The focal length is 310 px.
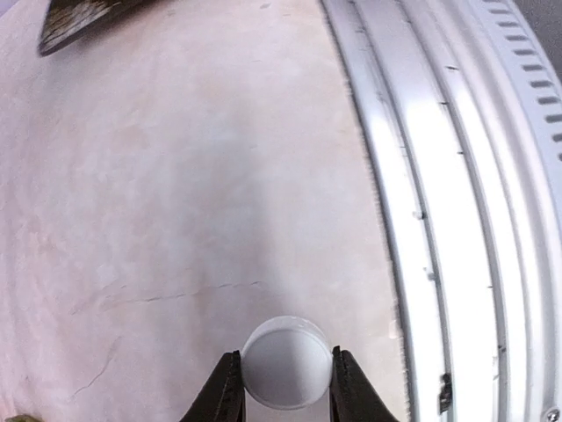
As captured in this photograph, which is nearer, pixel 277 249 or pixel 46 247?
pixel 277 249

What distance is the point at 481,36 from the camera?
132mm

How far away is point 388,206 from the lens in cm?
13.1

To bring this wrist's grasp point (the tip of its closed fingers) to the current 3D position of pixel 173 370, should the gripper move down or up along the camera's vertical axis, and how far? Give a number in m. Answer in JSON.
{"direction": "down", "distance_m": 0.030}

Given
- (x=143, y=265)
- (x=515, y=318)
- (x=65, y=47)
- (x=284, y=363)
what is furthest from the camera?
(x=65, y=47)

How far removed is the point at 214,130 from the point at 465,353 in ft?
0.54

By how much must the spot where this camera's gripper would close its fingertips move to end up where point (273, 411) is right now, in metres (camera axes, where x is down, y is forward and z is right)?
(0.043, 0.031, -0.005)

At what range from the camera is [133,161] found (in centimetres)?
16.0

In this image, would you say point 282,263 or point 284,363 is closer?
point 284,363

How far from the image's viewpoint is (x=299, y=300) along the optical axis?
132 mm

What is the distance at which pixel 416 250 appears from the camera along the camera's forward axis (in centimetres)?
12.6

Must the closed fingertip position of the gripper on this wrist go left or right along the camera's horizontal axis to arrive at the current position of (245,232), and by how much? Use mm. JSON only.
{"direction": "left", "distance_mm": 18}

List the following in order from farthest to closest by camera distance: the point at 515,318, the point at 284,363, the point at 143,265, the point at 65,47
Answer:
the point at 65,47 > the point at 143,265 > the point at 515,318 > the point at 284,363

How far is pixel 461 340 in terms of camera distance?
0.12 m

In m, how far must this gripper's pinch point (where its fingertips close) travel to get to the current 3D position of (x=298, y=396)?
0.01

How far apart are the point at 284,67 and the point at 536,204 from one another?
146 millimetres

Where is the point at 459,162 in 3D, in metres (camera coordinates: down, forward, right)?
(-0.023, 0.127, 0.083)

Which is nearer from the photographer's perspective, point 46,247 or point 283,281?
point 283,281

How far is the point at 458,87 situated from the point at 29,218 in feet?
0.93

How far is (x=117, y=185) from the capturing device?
0.16 metres

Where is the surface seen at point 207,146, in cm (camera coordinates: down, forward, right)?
(-3.3, 15.2, -3.8)

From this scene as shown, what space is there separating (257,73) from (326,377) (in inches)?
5.68

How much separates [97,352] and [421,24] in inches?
10.40

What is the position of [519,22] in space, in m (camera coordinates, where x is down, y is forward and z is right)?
(-0.118, 0.128, 0.148)

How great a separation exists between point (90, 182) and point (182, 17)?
4.87 inches

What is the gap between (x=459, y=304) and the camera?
0.12 metres

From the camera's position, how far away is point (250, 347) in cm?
8.7
